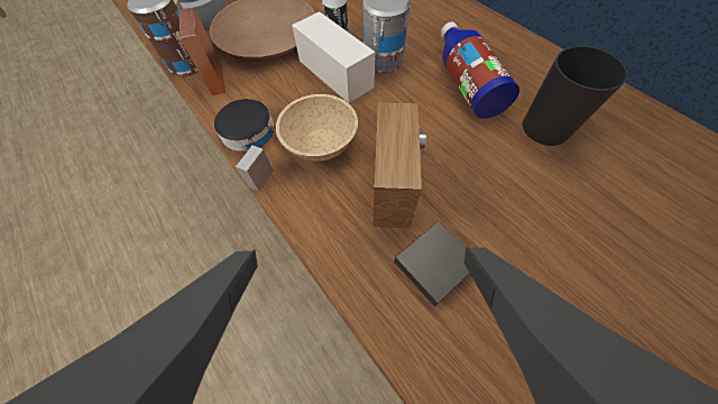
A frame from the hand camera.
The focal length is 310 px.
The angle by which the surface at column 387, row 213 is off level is 90°.
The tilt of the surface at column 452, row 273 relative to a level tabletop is 0°.
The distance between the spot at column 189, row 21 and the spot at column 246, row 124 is 7.1 inches.
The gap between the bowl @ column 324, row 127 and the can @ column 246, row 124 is 1.0 inches.
